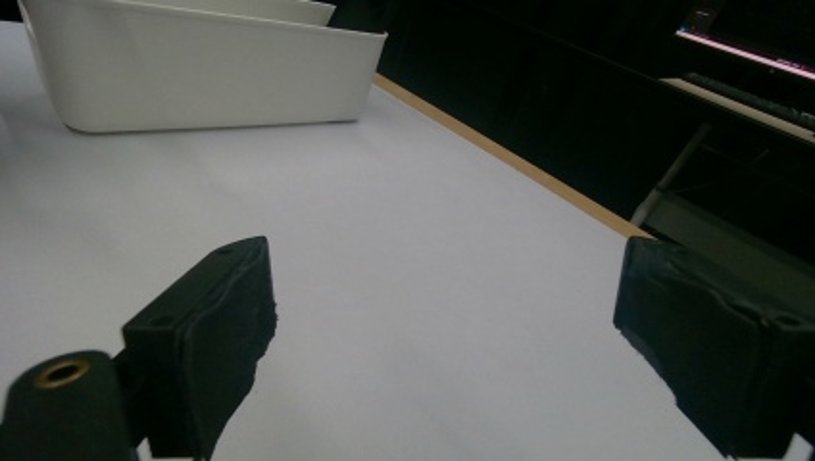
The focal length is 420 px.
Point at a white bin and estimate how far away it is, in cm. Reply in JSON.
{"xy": [154, 64], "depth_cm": 29.2}
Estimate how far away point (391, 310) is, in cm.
24.7
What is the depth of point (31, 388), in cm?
5.4
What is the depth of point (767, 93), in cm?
134.2
